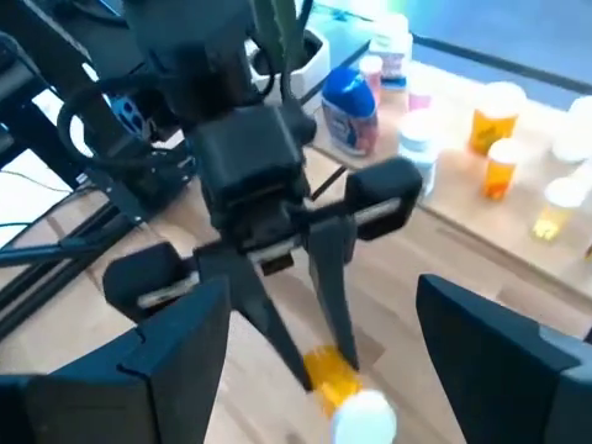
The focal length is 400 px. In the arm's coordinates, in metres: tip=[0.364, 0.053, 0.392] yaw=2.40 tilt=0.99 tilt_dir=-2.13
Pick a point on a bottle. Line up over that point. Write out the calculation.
Bottle: at (333, 371)
Spot straight below the gripper: below the image
Error right in the image ≈ -0.015 m
Error up in the image ≈ 0.002 m
Image right, in the arm's axes = (cos(yaw), sin(yaw)) = (cos(2.40), sin(2.40)) = (-0.737, 0.675)
Image up, in the arm's axes = (-sin(yaw), cos(yaw)) = (-0.675, -0.737)
Move = error right × image right + error up × image up = -0.015 × (-0.737, 0.675) + 0.002 × (-0.675, -0.737) = (0.010, -0.012) m
New position = tip + move = (0.364, 0.053) + (0.010, -0.012) = (0.374, 0.041) m
Distance to move = √(0.010² + (-0.012)²) = 0.016 m
Lined up to begin with (within 0.02 m)? 0.016 < 0.02, so yes
